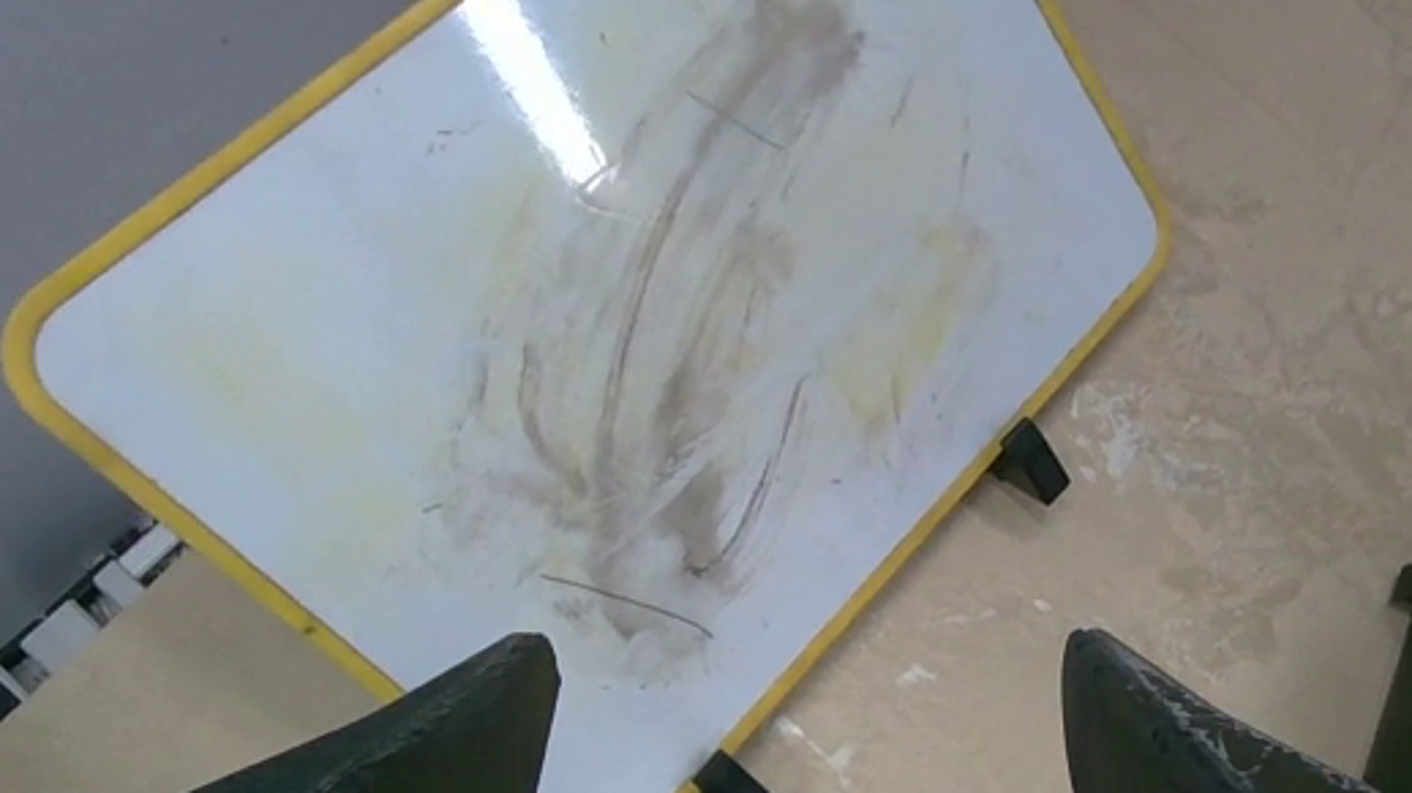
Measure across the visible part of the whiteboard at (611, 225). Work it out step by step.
Real size ~ 21.1 cm
Edges: (390, 29), (939, 516)
Apparent size = sqrt((939 - 390)**2 + (516 - 29)**2) = 734 px
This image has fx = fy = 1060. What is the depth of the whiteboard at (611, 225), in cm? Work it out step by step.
Distance from the camera = focal length * real size / apparent size = 1060 * 21.1 / 734 = 30.5 cm
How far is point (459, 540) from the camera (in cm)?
28.0
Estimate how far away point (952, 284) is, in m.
0.349
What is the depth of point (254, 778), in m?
0.091
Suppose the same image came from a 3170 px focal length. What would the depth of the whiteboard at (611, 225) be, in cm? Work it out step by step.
Distance from the camera = focal length * real size / apparent size = 3170 * 21.1 / 734 = 91.1 cm
